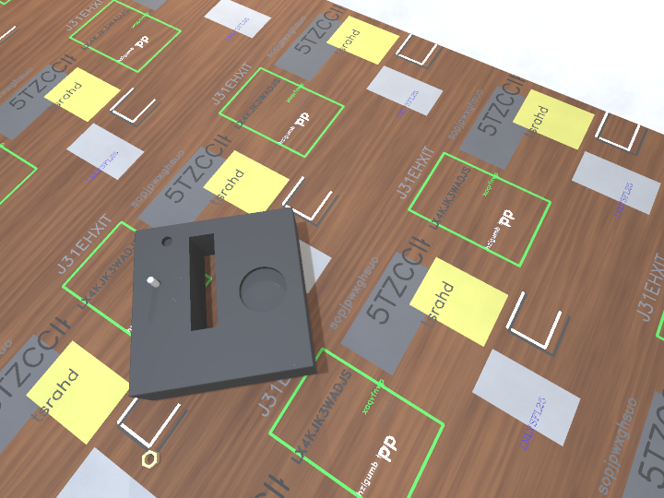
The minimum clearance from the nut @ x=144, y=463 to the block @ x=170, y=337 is 3 cm.
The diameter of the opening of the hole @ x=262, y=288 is 3 cm.
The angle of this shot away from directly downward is 24°.
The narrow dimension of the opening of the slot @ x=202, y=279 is 2 cm.
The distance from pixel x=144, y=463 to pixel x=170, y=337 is 9 cm.
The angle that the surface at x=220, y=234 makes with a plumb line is 90°.
